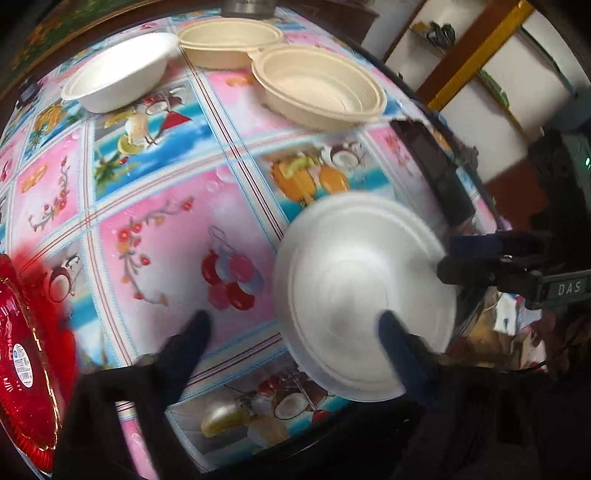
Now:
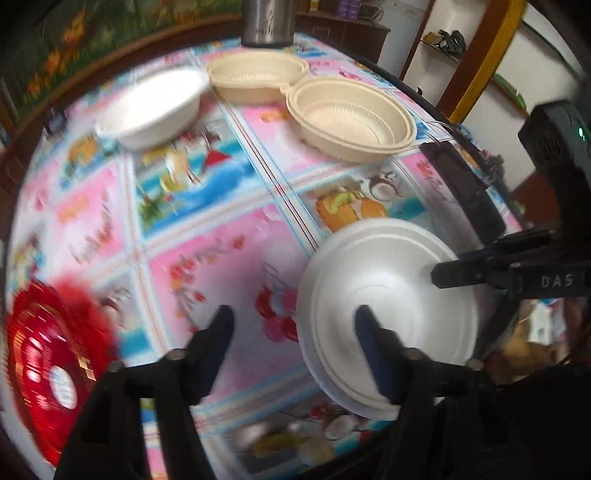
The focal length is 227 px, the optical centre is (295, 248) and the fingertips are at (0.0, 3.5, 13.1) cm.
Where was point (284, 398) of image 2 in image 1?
[230, 371]
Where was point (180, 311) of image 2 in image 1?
[126, 275]
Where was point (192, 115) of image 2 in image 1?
[157, 78]
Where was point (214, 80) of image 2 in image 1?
[183, 43]
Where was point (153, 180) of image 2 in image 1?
[111, 143]
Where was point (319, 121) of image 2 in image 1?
[285, 86]
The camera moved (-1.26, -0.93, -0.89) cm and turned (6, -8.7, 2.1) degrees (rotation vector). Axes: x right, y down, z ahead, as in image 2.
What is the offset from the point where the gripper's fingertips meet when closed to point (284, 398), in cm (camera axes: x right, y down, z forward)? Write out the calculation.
Match in image 1: (230, 371)
Lens distortion: too large to triangulate
Depth ≈ 13.4 cm
Right of the camera ≈ -0.7 cm
Down from the camera ≈ 10.4 cm
From the fingertips = (right, down, depth) - fingertips = (-0.7, 10.4, 13.4) - (0.0, 3.5, 13.1) = (-0.7, 6.9, 0.3) cm
Would closing now pinch that exact spot? no
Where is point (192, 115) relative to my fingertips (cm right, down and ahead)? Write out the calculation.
Match in image 1: (157, 78)
Lens distortion: too large to triangulate
Depth ≈ 20.9 cm
Right of the camera ≈ -11.8 cm
Down from the camera ≈ -15.4 cm
From the fingertips = (right, down, depth) - fingertips = (-11.8, -15.4, 20.9) - (0.0, 3.5, 13.1) = (-11.8, -18.9, 7.8) cm
Would closing now pinch that exact spot? no
